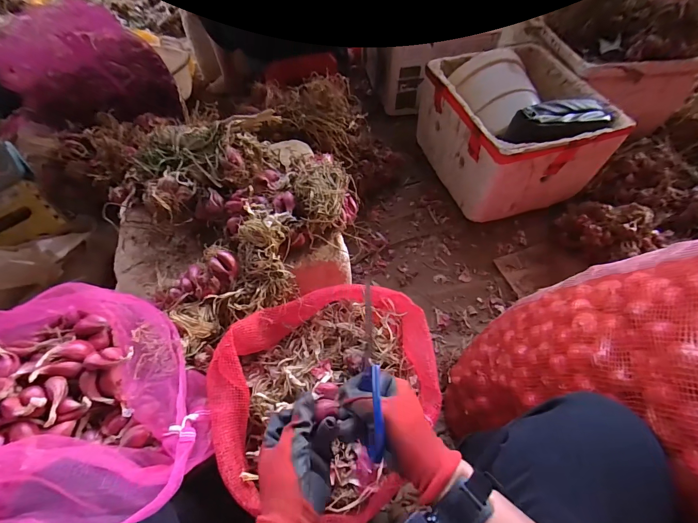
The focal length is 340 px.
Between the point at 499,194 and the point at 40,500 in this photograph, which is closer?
the point at 40,500

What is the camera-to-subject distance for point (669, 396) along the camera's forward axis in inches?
13.59

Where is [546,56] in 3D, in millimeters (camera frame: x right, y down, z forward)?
(655, -679, 1141)

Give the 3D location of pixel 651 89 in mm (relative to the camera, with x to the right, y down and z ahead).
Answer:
(1006, -572, 1145)

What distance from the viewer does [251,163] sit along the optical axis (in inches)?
28.08

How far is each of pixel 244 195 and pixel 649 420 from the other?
2.149 feet

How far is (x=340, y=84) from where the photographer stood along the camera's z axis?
2.959ft

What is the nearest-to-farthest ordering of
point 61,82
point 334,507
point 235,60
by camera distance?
point 334,507
point 61,82
point 235,60

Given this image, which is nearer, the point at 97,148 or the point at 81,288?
the point at 81,288

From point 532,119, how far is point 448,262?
0.453 metres

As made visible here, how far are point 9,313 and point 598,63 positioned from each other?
4.993 feet

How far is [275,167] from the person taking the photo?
0.786 m

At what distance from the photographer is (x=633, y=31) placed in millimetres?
1082

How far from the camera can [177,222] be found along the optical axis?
0.659 meters

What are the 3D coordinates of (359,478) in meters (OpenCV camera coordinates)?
(0.015, 0.301, 0.477)

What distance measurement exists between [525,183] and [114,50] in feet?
4.490

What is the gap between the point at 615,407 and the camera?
36.7 cm

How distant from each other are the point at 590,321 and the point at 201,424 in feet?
1.792

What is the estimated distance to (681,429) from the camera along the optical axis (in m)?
0.334

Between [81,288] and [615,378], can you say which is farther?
[81,288]

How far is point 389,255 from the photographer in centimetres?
109.0

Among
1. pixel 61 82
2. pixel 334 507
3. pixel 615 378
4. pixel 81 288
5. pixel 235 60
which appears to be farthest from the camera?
pixel 235 60

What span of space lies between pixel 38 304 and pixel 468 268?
1.013 metres
